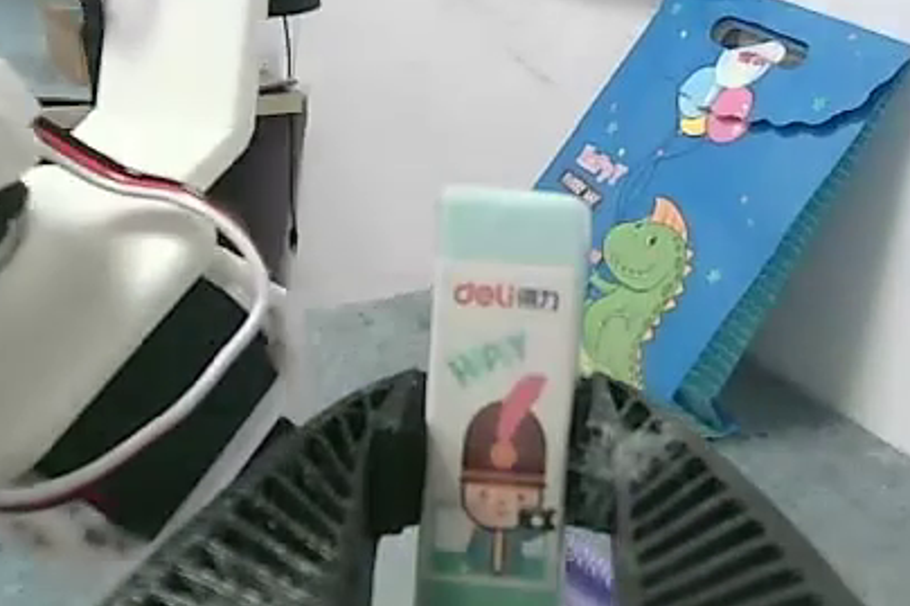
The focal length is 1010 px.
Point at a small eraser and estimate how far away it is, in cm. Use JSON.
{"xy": [510, 278], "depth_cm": 11.9}
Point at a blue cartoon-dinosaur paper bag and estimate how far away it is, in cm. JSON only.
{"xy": [710, 149], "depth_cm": 57.6}
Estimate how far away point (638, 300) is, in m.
0.565
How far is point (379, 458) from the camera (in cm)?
11.5
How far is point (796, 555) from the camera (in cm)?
9.6
